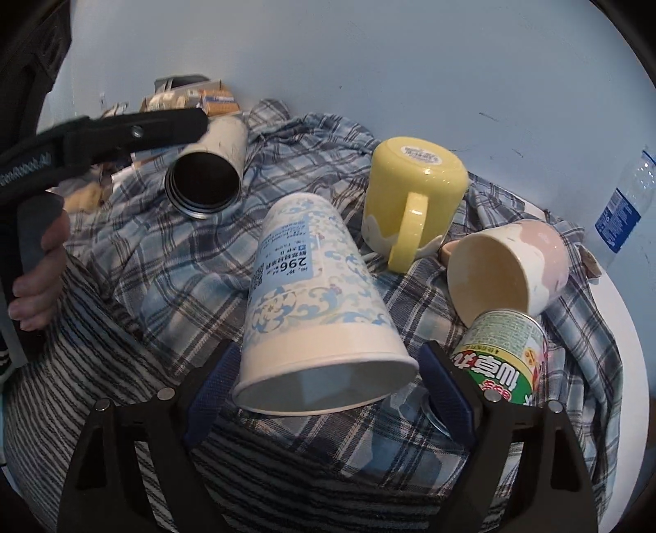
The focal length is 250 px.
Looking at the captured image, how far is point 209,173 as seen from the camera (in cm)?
26.1

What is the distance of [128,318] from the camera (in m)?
0.148

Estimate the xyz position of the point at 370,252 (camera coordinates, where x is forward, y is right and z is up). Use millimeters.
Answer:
(230, 40, 20)

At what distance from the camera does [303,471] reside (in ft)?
0.332

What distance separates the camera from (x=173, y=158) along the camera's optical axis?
0.997ft

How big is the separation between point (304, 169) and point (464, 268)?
0.244m

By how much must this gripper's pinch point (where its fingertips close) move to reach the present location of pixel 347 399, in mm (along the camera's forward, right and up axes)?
(7, 11, -38)

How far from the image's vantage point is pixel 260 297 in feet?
0.375

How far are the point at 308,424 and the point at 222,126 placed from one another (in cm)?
32.0

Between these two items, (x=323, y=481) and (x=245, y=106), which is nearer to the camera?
(x=323, y=481)

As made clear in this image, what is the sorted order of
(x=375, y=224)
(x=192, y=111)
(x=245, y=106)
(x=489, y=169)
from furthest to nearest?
(x=245, y=106) > (x=489, y=169) > (x=375, y=224) > (x=192, y=111)

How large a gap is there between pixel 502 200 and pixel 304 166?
0.314 m

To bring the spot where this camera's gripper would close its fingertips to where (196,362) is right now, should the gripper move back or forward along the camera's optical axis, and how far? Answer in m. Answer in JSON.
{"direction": "forward", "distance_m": 0.026}

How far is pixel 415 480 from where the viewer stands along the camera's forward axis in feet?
0.365

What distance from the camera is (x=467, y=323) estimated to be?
18.0cm

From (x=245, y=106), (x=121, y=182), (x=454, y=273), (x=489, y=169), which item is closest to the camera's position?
(x=454, y=273)

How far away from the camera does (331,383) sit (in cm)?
14.2

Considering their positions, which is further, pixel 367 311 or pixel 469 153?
pixel 469 153

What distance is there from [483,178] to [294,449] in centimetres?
45.8

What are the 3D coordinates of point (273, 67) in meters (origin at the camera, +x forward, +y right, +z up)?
(0.361, -0.104, 0.404)

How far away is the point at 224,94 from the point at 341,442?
49.9 centimetres

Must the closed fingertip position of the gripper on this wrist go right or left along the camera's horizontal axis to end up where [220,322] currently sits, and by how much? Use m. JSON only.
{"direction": "left", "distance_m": 0.082}

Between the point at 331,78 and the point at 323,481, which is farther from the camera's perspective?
the point at 331,78

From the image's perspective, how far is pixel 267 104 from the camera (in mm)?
398

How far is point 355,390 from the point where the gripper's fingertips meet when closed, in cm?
3.7

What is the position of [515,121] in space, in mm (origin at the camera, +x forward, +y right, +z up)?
(259, 299, 241)

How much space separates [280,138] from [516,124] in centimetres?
39.2
